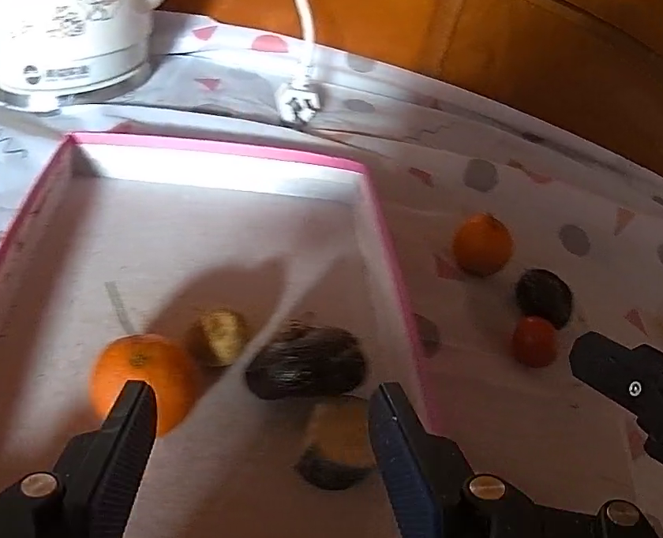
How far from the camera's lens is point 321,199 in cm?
31.1

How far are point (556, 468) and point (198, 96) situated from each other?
379mm

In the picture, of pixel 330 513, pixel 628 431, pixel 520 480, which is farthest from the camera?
pixel 628 431

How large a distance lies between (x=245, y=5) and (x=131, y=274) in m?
0.35

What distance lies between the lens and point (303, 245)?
0.28 metres

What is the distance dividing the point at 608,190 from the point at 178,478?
19.62 inches

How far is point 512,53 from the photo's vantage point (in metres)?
0.47

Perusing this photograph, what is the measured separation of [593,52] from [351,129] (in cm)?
31.5

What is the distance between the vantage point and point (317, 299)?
25.1 centimetres

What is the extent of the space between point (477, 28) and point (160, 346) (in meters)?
0.46

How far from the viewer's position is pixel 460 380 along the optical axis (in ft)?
0.79

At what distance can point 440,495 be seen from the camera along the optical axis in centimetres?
7.8

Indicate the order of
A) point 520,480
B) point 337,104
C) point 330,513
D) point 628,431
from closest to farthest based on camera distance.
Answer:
point 330,513 < point 520,480 < point 628,431 < point 337,104

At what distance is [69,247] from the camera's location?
0.23m

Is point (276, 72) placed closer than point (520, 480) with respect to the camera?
No

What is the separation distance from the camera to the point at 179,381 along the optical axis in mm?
165

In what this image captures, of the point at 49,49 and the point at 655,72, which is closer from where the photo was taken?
the point at 49,49

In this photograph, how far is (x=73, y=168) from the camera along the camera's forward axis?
10.61 inches

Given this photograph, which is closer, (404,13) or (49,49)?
(49,49)

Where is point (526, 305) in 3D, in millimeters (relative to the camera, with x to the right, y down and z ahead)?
(125, 23, 291)

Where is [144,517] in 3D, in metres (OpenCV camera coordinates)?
(-0.065, 0.092, 0.151)

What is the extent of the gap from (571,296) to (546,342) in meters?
0.06

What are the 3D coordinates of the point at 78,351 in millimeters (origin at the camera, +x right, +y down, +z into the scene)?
(-110, 37, 191)
